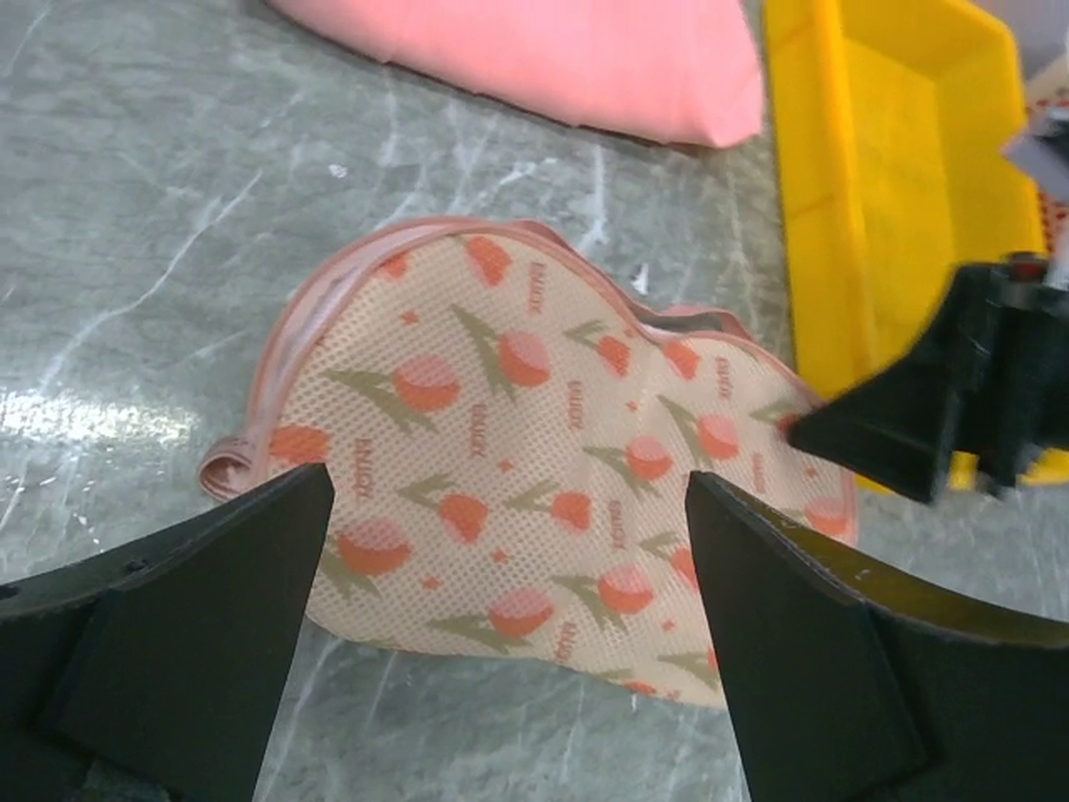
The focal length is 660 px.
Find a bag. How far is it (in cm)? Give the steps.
Position in the image: (510, 421)
Opposite edges: (455, 654), (626, 297)
Size in the image = √((626 − 455)² + (654 − 297)²) = 396 px
Actual size ≈ 17.7 cm
Distance = focal length × actual size / size in the image = 660 × 17.7 / 396 = 29.5 cm
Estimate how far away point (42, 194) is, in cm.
24.3
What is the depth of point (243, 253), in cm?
27.5
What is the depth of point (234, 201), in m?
0.277
